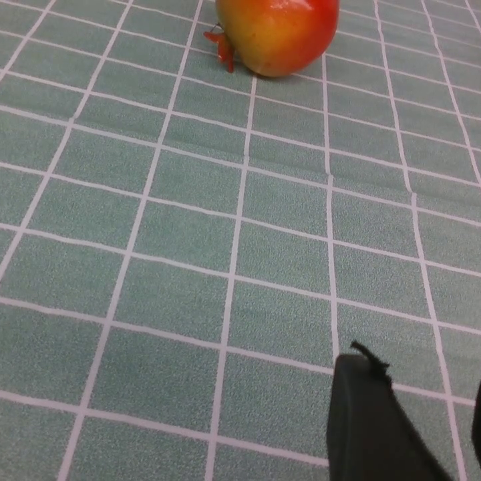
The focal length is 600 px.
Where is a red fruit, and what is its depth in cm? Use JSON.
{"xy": [278, 33], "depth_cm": 36.2}
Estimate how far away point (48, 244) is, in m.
0.266
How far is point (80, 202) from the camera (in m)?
0.288
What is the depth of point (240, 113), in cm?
36.7
